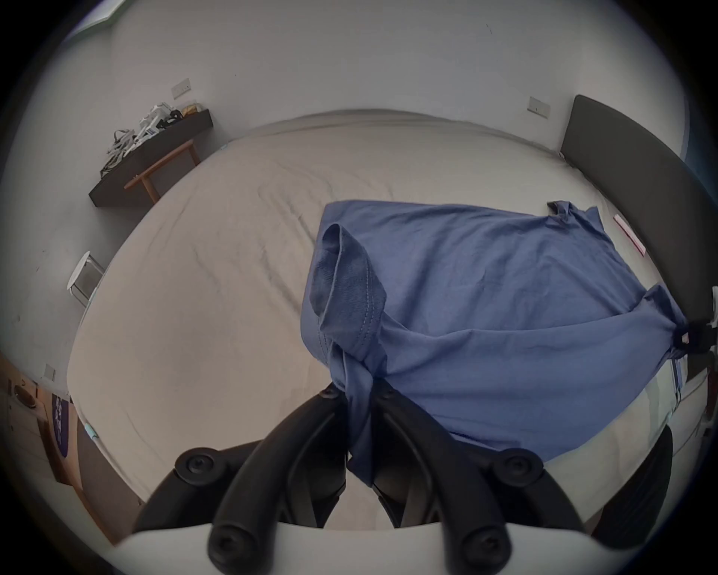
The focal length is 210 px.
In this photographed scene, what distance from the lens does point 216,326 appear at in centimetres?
21.9

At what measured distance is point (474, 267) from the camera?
0.720 ft

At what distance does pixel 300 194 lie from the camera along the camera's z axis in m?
0.370

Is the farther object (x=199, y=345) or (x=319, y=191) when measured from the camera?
(x=319, y=191)

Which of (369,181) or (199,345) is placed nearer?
(199,345)

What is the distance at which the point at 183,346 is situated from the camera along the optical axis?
8.02 inches

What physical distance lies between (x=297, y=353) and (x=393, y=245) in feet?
0.543

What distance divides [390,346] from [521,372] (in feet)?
0.408

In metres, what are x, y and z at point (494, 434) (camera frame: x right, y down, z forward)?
(0.110, 0.119, 0.124)

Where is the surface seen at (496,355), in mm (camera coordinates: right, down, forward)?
(122, 60, 159)

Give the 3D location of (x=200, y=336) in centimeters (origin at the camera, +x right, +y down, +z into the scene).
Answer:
(-19.6, 6.0, 21.1)

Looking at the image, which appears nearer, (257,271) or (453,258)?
(453,258)

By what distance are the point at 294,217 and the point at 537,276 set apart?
1.197 feet

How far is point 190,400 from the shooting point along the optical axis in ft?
0.546

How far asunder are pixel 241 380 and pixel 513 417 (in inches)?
10.21

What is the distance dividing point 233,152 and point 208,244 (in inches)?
24.77

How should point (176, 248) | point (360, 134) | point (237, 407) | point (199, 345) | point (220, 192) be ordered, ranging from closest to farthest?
point (237, 407)
point (199, 345)
point (176, 248)
point (220, 192)
point (360, 134)

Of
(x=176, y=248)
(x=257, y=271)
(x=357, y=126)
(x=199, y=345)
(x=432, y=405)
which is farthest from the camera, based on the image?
(x=357, y=126)

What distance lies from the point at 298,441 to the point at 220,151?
1.144 meters

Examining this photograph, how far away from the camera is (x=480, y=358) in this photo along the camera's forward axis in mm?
160

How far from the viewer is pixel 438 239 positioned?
251 millimetres

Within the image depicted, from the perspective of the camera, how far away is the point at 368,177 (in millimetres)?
397

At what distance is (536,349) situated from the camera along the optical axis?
0.498 ft
